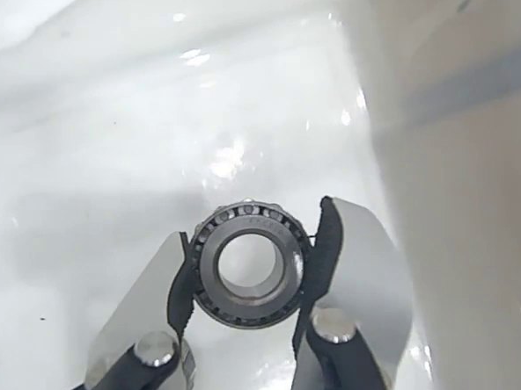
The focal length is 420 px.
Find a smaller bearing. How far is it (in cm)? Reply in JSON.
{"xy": [268, 301], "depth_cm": 11.5}
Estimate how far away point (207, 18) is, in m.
0.14
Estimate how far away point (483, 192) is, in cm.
11.5
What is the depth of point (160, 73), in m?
0.15
